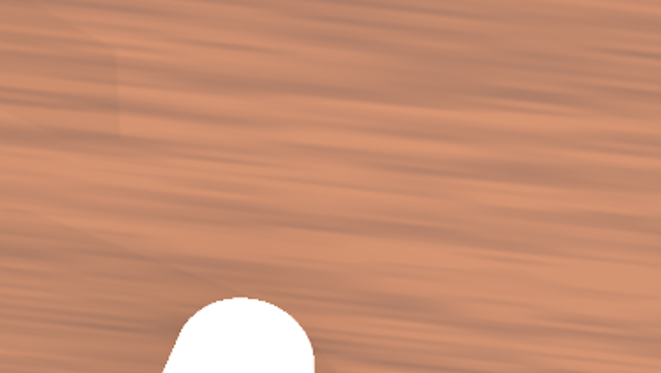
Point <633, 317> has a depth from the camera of 23.0 cm.
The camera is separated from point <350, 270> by 23.0 cm.
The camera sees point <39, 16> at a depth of 21.6 cm.
